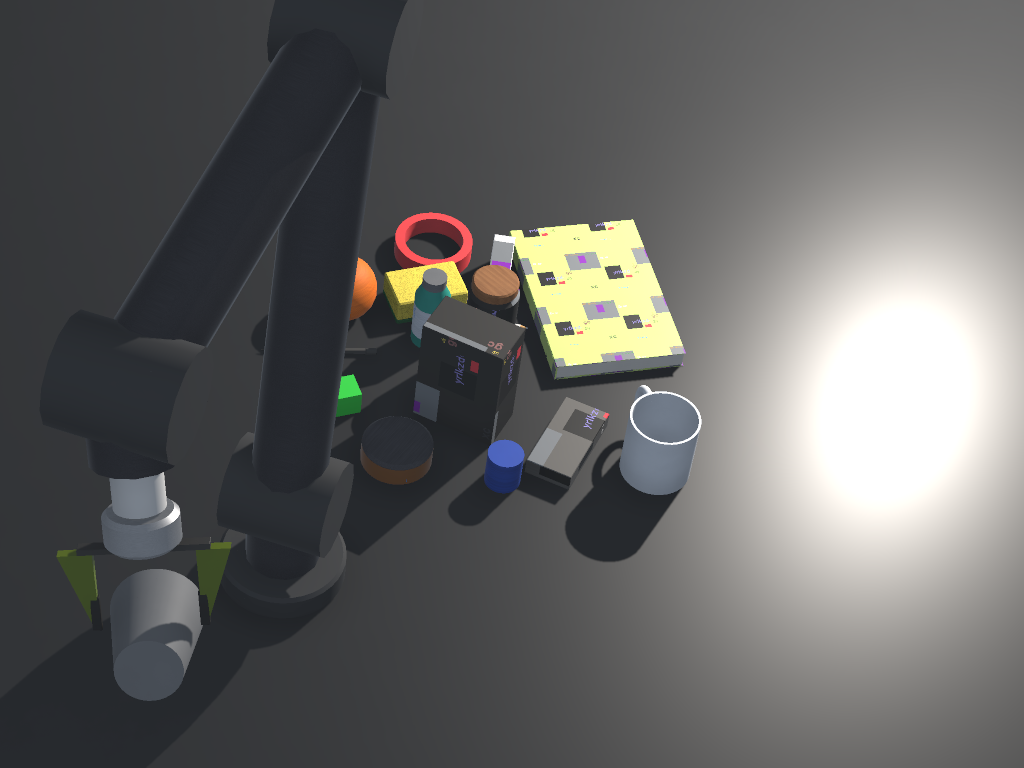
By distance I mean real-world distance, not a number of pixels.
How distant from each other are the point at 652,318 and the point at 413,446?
15.38 inches

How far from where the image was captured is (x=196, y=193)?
2.199 metres

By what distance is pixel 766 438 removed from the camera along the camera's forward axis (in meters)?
2.970

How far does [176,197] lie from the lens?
3156 mm

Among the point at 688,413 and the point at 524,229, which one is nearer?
the point at 688,413

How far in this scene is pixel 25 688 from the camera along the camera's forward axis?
2605 millimetres

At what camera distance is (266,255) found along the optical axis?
3.099 metres

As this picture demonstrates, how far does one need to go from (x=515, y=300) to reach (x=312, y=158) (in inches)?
28.30

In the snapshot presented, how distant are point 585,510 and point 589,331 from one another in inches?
10.85

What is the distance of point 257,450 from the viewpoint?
2.595 metres

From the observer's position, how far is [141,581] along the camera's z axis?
7.459 feet

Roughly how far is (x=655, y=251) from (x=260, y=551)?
2.540 feet

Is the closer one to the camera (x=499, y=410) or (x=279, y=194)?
(x=279, y=194)

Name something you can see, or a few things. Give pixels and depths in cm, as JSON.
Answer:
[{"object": "book", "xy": [595, 299], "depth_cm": 307.4}, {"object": "box", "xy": [468, 370], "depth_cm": 284.5}]

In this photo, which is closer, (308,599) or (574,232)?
(308,599)

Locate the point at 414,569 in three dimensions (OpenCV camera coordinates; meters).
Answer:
(-0.111, 0.212, 2.773)

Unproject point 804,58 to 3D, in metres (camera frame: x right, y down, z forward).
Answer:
(0.420, -0.468, 3.491)

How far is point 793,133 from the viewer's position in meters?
3.374
